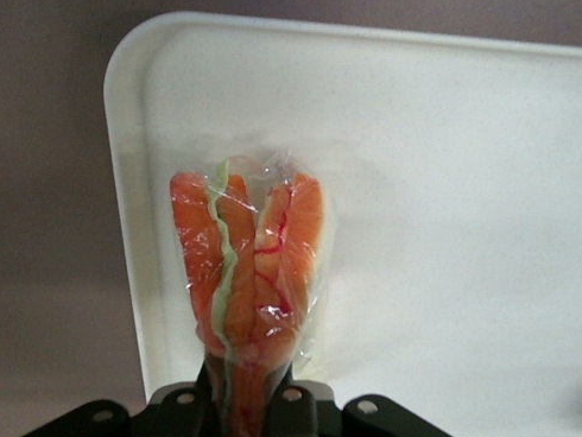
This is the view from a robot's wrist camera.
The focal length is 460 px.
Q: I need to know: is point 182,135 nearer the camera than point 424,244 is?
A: yes
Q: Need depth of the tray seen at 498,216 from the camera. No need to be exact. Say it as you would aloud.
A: twenty-one centimetres
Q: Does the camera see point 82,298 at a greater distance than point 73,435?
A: yes
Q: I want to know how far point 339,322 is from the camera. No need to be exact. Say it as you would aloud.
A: twenty-four centimetres
